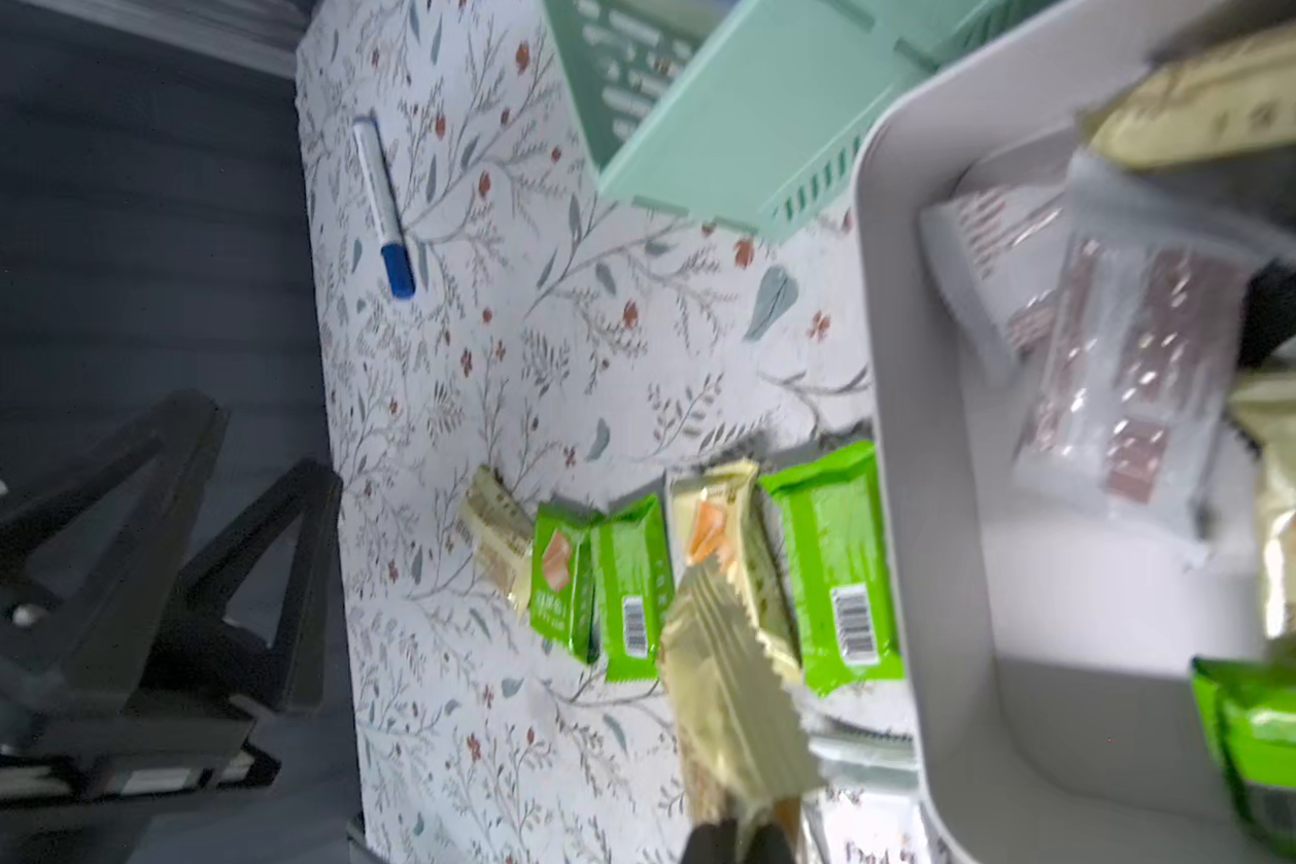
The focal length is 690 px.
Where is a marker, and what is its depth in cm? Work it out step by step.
Location: (380, 198)
Edges: (360, 116), (405, 299)
Size in pixels = sqrt((405 - 360)^2 + (299 - 116)^2) = 188 px
Real size ≈ 15.1 cm
Depth = focal length * real size / size in pixels = 690 * 15.1 / 188 = 55.4 cm
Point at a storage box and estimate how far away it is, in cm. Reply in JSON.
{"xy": [1054, 614], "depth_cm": 21.0}
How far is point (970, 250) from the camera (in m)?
0.20
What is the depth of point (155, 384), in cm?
60.1
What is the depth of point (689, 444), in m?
0.32
